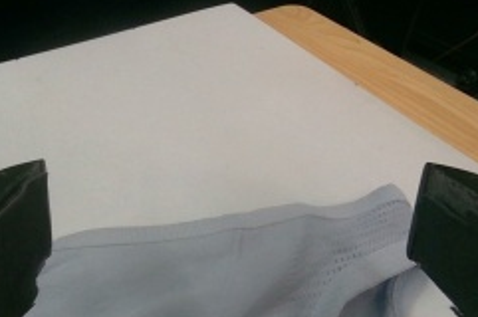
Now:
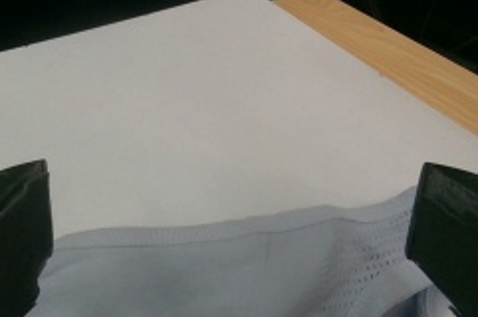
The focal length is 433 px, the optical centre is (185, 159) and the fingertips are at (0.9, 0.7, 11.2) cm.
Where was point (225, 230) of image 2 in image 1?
[202, 227]
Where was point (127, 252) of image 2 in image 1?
[113, 250]
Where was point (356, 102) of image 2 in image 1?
[331, 109]
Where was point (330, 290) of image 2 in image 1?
[298, 281]
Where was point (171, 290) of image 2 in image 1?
[151, 283]
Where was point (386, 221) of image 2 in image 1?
[354, 218]
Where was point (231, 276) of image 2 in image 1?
[206, 268]
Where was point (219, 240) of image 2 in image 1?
[196, 236]
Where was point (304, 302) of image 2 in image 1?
[274, 292]
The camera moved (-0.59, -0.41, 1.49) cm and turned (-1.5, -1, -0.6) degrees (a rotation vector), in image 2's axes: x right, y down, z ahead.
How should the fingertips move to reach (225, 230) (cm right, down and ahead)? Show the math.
In image 1: (202, 227)
Lens distortion: small
Without the rotation = (202, 227) rotated by (1.5, 1, 0.6) degrees = (209, 216)
Shift in x = 209 - 225 = -16 px
Pixels from centre = 209 - 185 = 24 px
Depth = (focal length × move right - pixels from centre × move ahead) / shift = (433 × (-0.59) - 24 × 1.49) / (-16) = (-255.47 - 35.76) / (-16) = -291.23 / (-16) = 18.2 cm
Right of the camera = (x - centre x) × depth / focal length = (225 - 185) × 18.2 / 433 = 1.7 cm
Down from the camera = (y - centre y) × depth / focal length = (230 - 159) × 18.2 / 433 = 3.0 cm
From the fingertips = (right, down, depth) - fingertips = (1.7, 3.0, 18.2) - (0.9, 0.7, 11.2) = (0.8, 2.3, 7.0) cm
Would closing now pinch that exact spot? no
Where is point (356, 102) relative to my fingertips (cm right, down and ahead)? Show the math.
In image 1: (331, 109)
Lens distortion: small
Without the rotation = (331, 109) rotated by (1.5, 1, 0.6) degrees = (341, 99)
Shift in x = 341 - 356 = -15 px
Pixels from centre = 341 - 185 = 156 px
Depth = (focal length × move right - pixels from centre × move ahead) / shift = (433 × (-0.59) - 156 × 1.49) / (-15) = (-255.47 - 232.44) / (-15) = -487.91 / (-15) = 32.5 cm
Right of the camera = (x - centre x) × depth / focal length = (356 - 185) × 32.5 / 433 = 12.8 cm
Down from the camera = (y - centre y) × depth / focal length = (102 - 159) × 32.5 / 433 = -4.3 cm
From the fingertips = (right, down, depth) - fingertips = (12.8, -4.3, 32.5) - (0.9, 0.7, 11.2) = (11.9, -5.0, 21.3) cm
Would closing now pinch that exact spot? no
